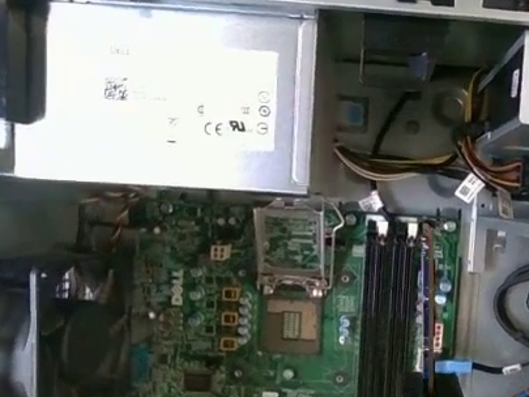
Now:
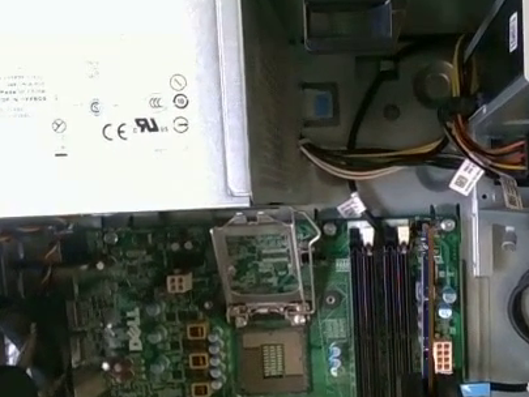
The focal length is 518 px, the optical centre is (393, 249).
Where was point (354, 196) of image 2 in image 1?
[374, 194]
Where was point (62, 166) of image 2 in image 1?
[171, 150]
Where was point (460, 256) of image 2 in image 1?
[457, 253]
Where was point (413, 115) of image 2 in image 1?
[430, 131]
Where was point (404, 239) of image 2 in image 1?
[412, 234]
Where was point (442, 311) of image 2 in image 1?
[437, 298]
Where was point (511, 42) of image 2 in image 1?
[513, 90]
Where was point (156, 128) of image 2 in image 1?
[243, 129]
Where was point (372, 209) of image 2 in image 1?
[388, 206]
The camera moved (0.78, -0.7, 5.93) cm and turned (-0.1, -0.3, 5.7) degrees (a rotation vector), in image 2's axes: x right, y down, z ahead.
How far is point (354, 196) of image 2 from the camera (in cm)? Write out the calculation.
Same point in image 1: (374, 194)
Lens distortion: small
Corrected for the turn = (374, 194) rotated by (0.1, 0.3, -5.7) degrees = (371, 195)
Parallax in x = 371 - 354 = 17 px
Pixels from centre = 371 - 393 = -22 px
Depth = (focal length × move right - pixels from centre × move ahead) / parallax = (518 × 0.78 - (-22) × 5.93) / 17 = (404.04 - (-130.46)) / 17 = 534.5 / 17 = 31.4 cm
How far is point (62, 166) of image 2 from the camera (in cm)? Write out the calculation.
Same point in image 1: (171, 150)
Lens distortion: small
Corrected for the turn = (171, 150) rotated by (0.1, 0.3, -5.7) degrees = (165, 172)
Parallax in x = 165 - 62 = 103 px
Pixels from centre = 165 - 393 = -228 px
Depth = (focal length × move right - pixels from centre × move ahead) / parallax = (518 × 0.78 - (-228) × 5.93) / 103 = (404.04 - (-1352.04)) / 103 = 1756.08 / 103 = 17.0 cm
